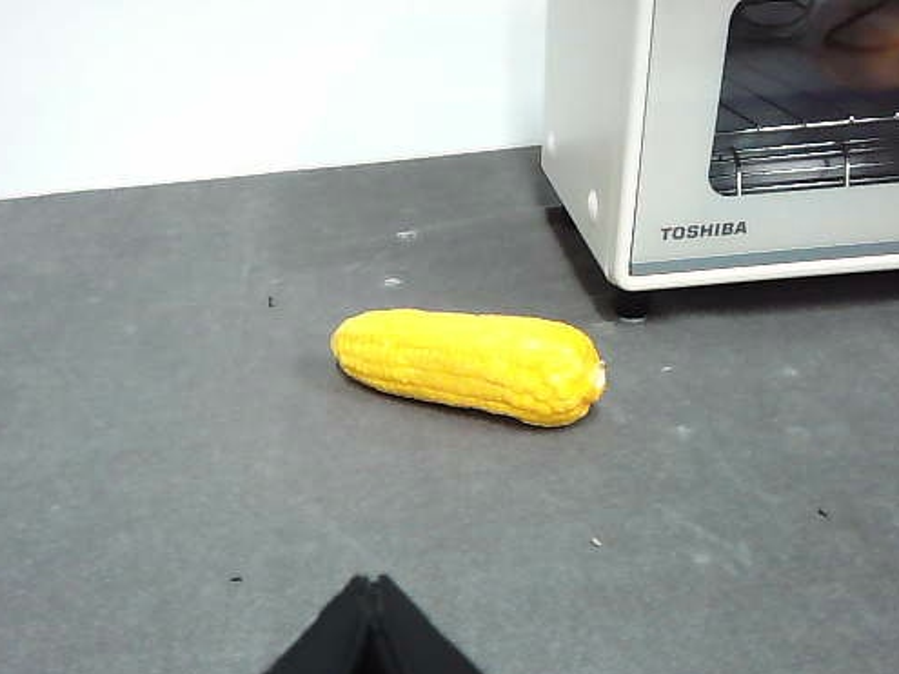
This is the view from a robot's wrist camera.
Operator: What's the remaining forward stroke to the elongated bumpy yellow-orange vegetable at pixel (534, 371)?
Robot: 8.9 in
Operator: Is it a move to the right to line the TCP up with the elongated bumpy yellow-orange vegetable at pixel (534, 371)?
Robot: yes
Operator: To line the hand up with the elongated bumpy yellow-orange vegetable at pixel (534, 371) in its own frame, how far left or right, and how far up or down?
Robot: right: 2.7 in, down: 0.9 in
